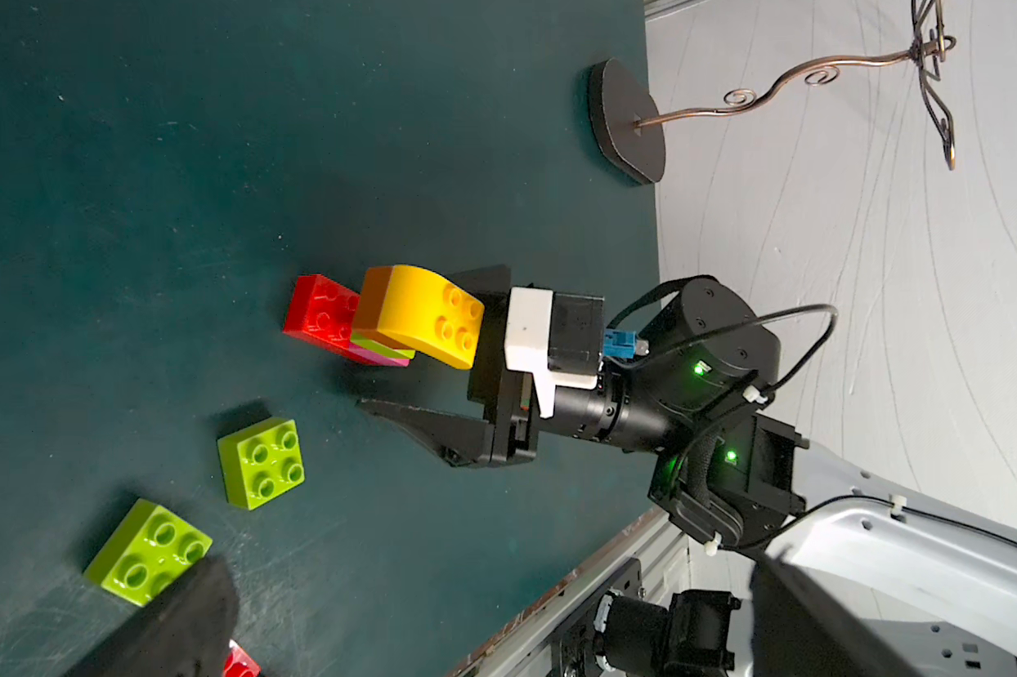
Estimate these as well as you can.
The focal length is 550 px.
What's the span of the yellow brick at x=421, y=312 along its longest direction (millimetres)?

Roughly 60 mm.

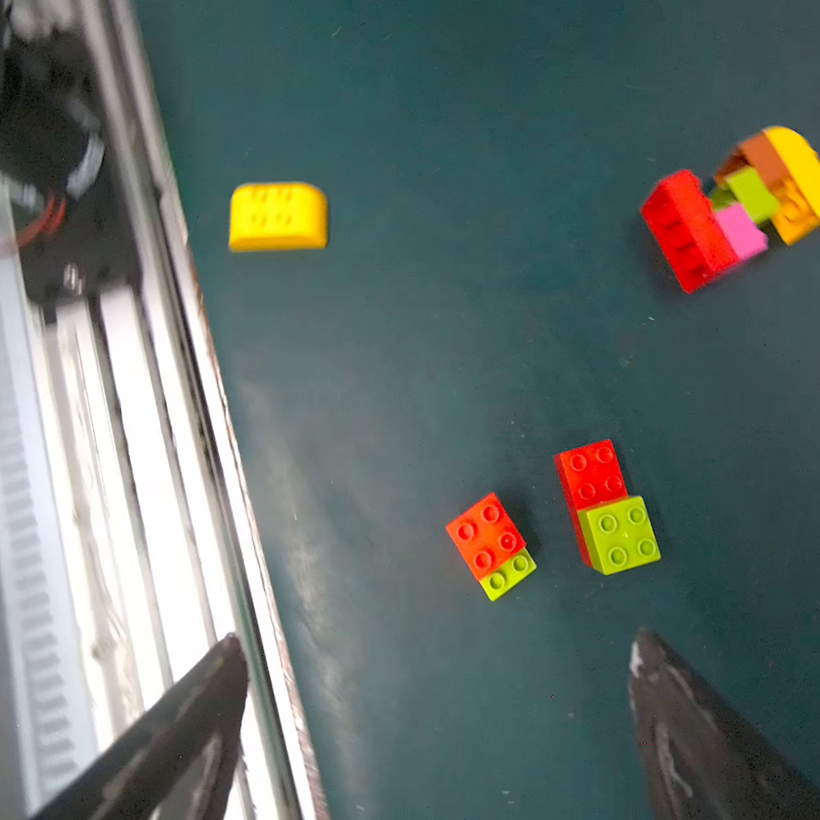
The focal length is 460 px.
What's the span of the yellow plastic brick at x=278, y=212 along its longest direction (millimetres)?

Roughly 63 mm.

